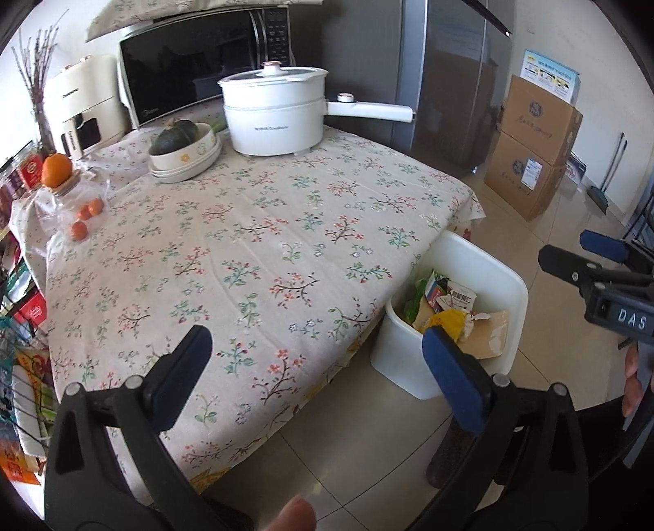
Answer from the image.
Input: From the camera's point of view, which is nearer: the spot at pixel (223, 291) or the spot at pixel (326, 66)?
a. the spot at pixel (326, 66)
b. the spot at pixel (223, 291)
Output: b
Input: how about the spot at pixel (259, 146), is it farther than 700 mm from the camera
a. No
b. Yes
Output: a
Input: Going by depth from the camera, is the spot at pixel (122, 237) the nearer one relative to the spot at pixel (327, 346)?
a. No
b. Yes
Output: a
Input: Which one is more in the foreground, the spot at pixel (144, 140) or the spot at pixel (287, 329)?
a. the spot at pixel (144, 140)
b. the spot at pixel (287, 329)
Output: b
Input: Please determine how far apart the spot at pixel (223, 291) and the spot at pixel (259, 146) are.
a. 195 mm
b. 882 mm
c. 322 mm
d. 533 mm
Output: c
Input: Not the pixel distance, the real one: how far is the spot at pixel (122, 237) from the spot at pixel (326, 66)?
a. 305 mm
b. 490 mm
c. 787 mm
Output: c
